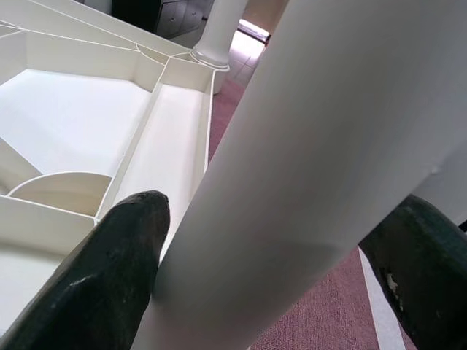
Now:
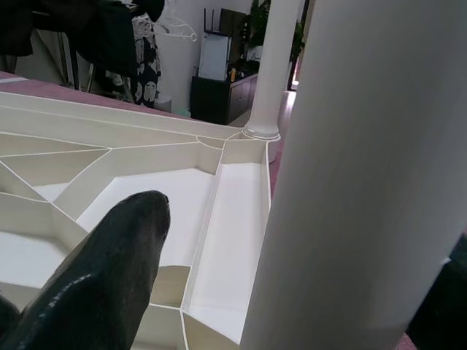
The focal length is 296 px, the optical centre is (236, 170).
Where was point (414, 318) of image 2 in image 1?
on the gripper
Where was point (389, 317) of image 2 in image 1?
on the gripper
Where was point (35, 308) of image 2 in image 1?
on the gripper
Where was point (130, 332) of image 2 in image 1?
on the gripper
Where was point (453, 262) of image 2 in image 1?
on the gripper
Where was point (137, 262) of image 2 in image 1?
on the gripper
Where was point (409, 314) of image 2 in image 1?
on the gripper
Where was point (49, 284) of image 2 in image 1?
on the gripper
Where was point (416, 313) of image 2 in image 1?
on the gripper
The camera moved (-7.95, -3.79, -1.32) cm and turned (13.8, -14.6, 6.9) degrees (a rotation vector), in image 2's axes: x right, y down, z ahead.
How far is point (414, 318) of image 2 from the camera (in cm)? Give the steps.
In image 1: it moves with the camera, so can't triangulate
Depth by eye ~ 6.7 cm
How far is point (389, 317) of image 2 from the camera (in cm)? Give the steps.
In image 1: it moves with the camera, so can't triangulate
Depth by eye ~ 6.0 cm
